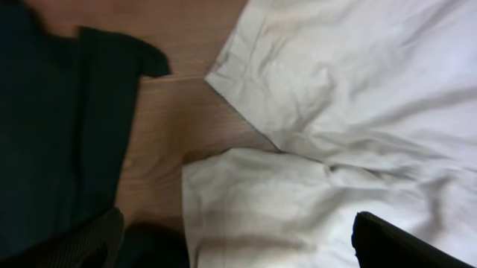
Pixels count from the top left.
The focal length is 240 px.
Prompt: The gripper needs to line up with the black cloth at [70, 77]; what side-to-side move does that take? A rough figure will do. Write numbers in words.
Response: Left: nineteen centimetres.

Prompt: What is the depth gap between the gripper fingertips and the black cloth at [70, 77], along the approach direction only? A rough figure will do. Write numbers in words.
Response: Twenty centimetres.

